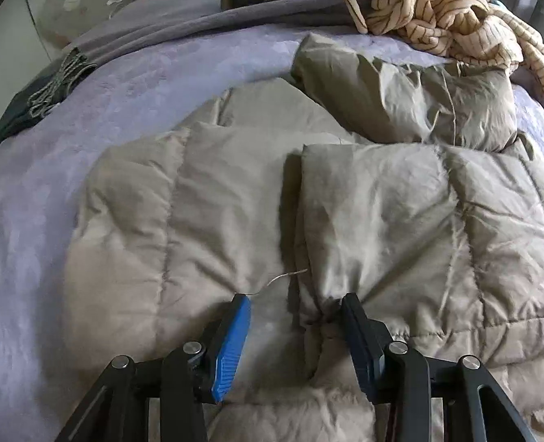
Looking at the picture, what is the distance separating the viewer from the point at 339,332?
0.104 metres

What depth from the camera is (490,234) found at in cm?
11.0

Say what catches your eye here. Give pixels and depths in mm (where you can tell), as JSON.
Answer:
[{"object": "thin loose thread", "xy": [277, 277]}, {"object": "beige quilted puffer jacket", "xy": [375, 218], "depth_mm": 123}, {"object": "grey cord", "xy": [41, 96]}]

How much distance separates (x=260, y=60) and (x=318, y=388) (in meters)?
0.343

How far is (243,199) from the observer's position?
137 mm

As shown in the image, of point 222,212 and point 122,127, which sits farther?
point 122,127

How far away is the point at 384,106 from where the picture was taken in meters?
0.156

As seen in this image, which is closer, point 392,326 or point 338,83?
point 392,326

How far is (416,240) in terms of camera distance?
118mm

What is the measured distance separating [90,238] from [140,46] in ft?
1.517

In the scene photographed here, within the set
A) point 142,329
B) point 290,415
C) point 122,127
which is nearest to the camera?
point 290,415

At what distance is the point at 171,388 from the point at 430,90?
0.839ft

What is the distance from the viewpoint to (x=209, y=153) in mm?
147

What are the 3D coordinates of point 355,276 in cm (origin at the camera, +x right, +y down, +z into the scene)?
(4.0, 2.7, 11.4)

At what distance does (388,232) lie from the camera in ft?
0.398

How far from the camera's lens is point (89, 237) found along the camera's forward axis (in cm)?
14.5

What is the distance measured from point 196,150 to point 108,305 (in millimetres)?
110

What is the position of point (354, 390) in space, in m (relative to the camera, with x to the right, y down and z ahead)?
(0.038, 0.082, 0.097)
